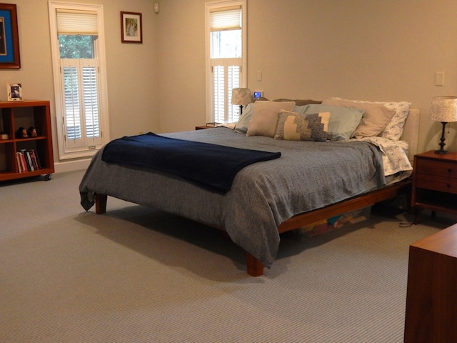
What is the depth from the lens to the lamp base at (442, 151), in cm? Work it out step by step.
Opposite edges: (434, 152), (448, 151)
Real size across the view ≈ 11.6 cm
Size in the image = √((448 - 434)² + (152 - 151)²) = 14 px
Focal length ≈ 520 px
Distance from the camera = focal length × real size / size in the image = 520 × 11.6 / 14 = 430.9 cm
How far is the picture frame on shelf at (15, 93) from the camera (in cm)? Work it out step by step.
Opposite edges: (14, 83), (14, 101)
Real size across the view ≈ 19.5 cm
Size in the image = 101 - 83 = 18 px
Distance from the camera = focal length × real size / size in the image = 520 × 19.5 / 18 = 563.3 cm
